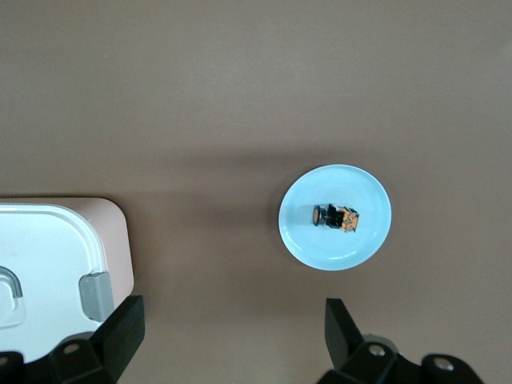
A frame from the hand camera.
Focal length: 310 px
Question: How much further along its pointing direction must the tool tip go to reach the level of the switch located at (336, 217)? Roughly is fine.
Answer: 33 centimetres in the pointing direction.

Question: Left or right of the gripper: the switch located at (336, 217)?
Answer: Hmm, right.

